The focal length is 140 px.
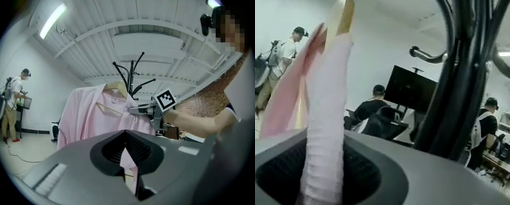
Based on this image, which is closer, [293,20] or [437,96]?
[437,96]

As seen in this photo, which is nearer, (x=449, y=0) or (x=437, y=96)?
(x=437, y=96)

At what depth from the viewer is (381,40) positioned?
2.913 meters

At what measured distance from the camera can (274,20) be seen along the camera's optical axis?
1.907m

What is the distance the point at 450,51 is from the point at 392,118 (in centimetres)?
147.4

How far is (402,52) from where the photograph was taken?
3157 millimetres

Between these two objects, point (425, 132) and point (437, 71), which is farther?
point (437, 71)

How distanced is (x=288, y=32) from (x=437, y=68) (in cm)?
355.6

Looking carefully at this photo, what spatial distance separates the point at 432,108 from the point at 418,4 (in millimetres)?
2902

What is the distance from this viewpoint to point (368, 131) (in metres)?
1.745

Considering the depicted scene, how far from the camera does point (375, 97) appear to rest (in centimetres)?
232.1

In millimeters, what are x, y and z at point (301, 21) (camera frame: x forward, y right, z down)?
(2163, -1525, -1571)

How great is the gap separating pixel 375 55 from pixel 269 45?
2.281 metres

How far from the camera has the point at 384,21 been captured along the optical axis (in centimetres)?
282.5

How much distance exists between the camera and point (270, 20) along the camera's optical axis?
1835 mm

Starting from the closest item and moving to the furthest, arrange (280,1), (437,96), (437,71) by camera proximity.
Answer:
(437,96) < (280,1) < (437,71)

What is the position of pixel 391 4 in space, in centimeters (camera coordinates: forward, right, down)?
(263.2, 33.6, -195.9)

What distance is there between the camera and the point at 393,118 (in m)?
1.616

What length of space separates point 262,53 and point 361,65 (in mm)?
2036

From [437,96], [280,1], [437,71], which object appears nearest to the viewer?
[437,96]

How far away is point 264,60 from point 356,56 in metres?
1.834

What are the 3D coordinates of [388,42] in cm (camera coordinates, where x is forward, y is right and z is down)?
(297.8, 17.7, -125.3)

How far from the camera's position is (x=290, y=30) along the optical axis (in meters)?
2.118
